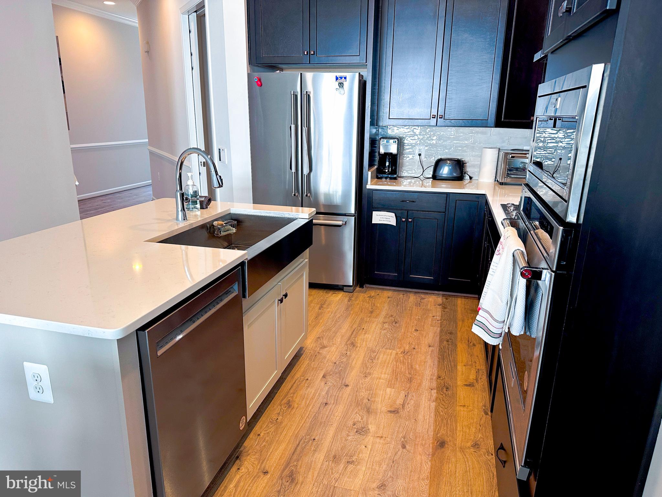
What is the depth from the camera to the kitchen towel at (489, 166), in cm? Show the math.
Edges: (490, 147), (486, 181)
Physical size parallel to the image plane: about 31.0 cm
Apparent size = sqrt((490 - 486)^2 + (181 - 147)^2) = 34 px
Focal length: about 460 px
Distance = focal length * physical size / apparent size = 460 * 31.0 / 34 = 419.4 cm
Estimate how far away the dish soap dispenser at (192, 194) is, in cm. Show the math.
Edges: (189, 172), (192, 211)
Physical size parallel to the image plane: about 22.7 cm
Apparent size = sqrt((192 - 189)^2 + (211 - 172)^2) = 39 px
Distance = focal length * physical size / apparent size = 460 * 22.7 / 39 = 267.7 cm
